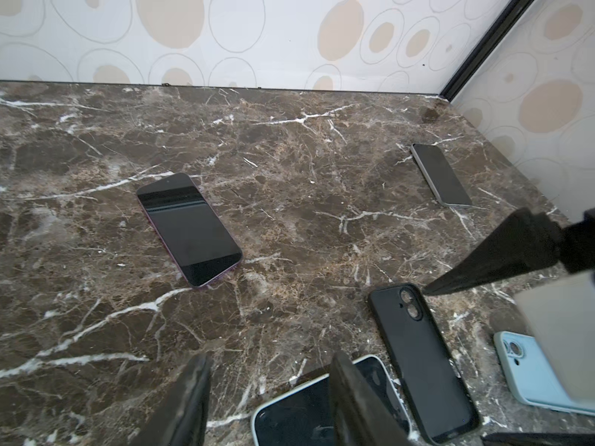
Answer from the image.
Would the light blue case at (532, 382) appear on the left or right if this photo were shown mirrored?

Left

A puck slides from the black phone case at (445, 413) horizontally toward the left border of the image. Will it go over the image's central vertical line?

Yes

